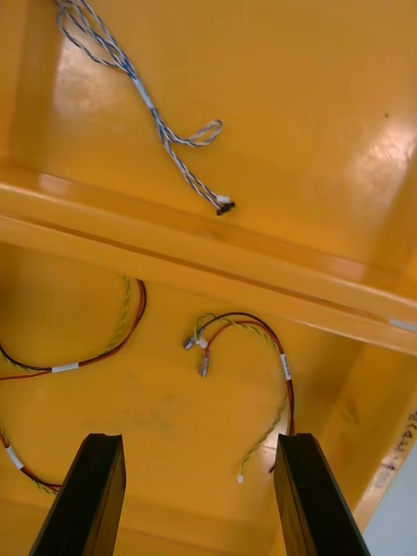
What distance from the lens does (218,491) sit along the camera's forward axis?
1.028 feet

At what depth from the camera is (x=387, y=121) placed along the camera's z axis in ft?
0.746

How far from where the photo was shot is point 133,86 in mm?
224

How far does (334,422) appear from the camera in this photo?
28.4cm

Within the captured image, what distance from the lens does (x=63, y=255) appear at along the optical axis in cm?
19.2

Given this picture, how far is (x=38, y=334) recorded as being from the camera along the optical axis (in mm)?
274

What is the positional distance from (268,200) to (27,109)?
17.6 centimetres

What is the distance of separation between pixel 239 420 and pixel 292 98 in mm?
252

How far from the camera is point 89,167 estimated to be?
0.785 feet

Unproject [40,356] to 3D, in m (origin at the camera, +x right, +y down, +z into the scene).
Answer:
(-0.131, 0.065, 0.279)

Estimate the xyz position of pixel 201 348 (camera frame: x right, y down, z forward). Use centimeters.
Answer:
(0.1, 5.7, 27.5)

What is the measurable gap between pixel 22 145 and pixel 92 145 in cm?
5.0

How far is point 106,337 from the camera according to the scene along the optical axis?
273mm

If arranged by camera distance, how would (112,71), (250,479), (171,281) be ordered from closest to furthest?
(171,281)
(112,71)
(250,479)

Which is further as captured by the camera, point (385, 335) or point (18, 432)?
point (18, 432)

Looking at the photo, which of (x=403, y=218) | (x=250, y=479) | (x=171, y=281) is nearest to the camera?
(x=171, y=281)

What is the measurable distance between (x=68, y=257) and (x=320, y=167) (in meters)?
0.176

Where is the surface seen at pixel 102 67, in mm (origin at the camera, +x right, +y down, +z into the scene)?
(-65, -137, 221)

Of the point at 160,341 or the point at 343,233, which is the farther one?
the point at 160,341

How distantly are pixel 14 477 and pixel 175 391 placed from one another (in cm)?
17.9

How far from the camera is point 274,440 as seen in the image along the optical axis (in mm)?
297

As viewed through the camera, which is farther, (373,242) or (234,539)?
(234,539)

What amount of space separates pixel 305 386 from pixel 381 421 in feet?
0.206
